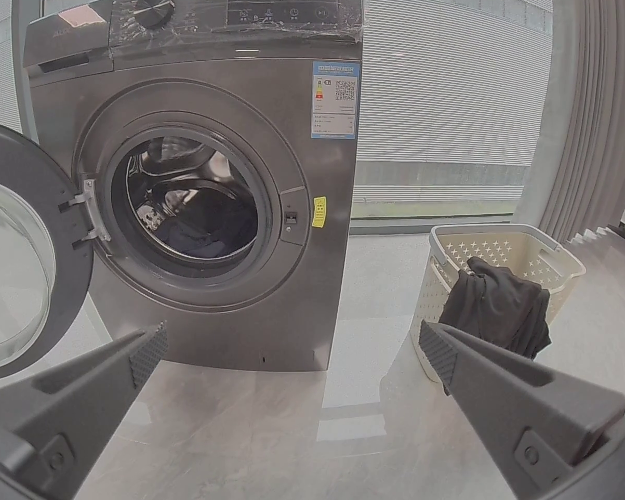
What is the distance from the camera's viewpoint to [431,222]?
134.9 cm

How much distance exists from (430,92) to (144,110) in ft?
3.773

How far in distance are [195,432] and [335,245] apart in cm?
53.6

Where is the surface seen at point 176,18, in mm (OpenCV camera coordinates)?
(-182, -305, 246)

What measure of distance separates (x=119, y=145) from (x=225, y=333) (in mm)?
449

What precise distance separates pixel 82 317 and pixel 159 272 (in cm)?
54.3

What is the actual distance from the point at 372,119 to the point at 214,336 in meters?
1.015

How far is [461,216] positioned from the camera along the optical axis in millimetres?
1398

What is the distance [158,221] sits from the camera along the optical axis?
66.9 cm

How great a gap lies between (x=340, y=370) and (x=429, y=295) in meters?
0.306

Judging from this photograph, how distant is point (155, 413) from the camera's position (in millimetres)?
555

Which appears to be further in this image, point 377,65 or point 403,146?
point 403,146

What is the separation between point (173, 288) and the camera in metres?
0.520

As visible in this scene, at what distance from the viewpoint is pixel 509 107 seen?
1.071 meters

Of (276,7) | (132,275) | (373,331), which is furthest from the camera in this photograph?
(373,331)

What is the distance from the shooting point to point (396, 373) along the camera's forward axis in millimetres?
714

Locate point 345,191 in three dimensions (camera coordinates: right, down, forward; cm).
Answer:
(5.3, -9.1, 41.7)

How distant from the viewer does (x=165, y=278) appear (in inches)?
19.93

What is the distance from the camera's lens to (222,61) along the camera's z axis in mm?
291

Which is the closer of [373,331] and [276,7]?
[276,7]

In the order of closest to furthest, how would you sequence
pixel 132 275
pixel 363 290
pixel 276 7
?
pixel 276 7
pixel 132 275
pixel 363 290

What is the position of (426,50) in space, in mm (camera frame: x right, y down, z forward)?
(513, -817, 899)

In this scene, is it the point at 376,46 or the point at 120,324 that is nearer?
the point at 120,324
